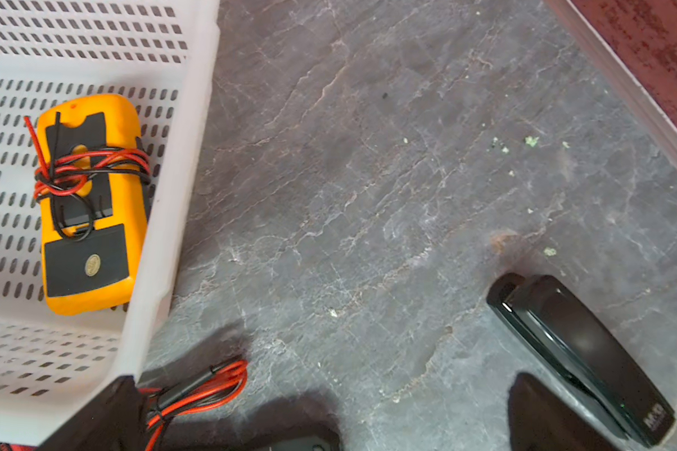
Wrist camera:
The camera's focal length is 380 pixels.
Prompt: In standard image coordinates, is the x value of the yellow multimeter at (90, 204) less than half the image width?
Response: yes

Prompt: Swinging the camera to the right, is the yellow multimeter at (90, 204) lost from view earlier or later than the middle of the current shot?
Response: earlier

